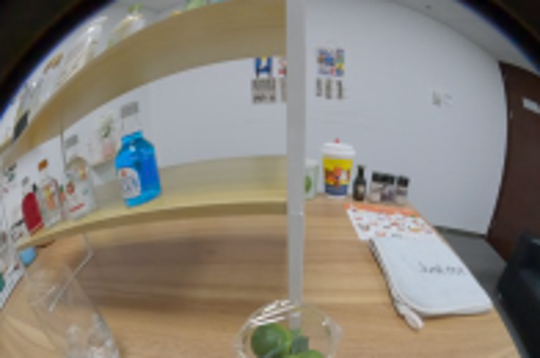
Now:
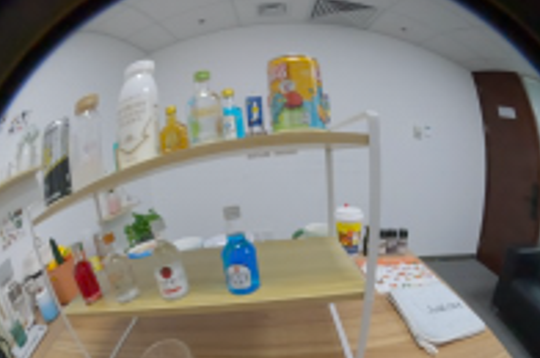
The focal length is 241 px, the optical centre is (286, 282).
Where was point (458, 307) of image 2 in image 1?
[460, 273]
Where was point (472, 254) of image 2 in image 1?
[482, 235]
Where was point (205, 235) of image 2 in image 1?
hidden
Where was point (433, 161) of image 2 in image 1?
[452, 130]
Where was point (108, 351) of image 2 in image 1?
[59, 286]
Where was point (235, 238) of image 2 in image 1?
[126, 136]
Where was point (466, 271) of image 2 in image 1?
[474, 249]
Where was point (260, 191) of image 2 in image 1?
[263, 137]
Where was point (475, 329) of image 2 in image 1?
[479, 305]
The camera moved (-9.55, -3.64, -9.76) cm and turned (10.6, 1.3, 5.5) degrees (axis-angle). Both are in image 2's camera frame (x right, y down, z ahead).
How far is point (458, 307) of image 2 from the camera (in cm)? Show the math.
Match in image 1: (460, 273)
Lens distortion: too large to triangulate
Estimated depth ≈ 43.4 cm
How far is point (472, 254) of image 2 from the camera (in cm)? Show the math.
Match in image 1: (482, 235)
Lens distortion: too large to triangulate
Estimated depth ≈ 229.5 cm
